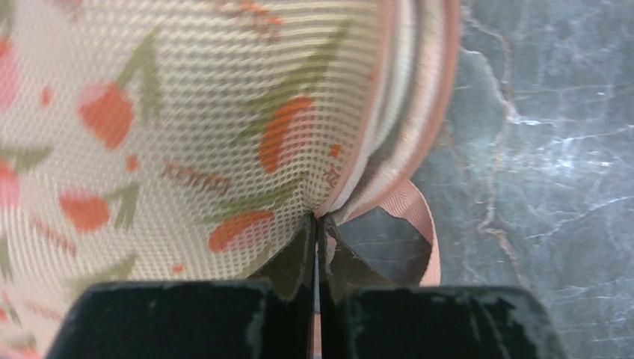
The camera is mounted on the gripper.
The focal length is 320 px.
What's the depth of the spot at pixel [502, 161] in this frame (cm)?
12.9cm
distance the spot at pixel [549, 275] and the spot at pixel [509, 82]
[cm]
8.5cm
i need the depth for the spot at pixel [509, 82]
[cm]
11.9cm
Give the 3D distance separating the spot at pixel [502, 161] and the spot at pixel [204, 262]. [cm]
12.8cm
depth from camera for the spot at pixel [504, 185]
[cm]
13.2cm
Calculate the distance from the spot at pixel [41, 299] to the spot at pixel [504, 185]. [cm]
19.9cm
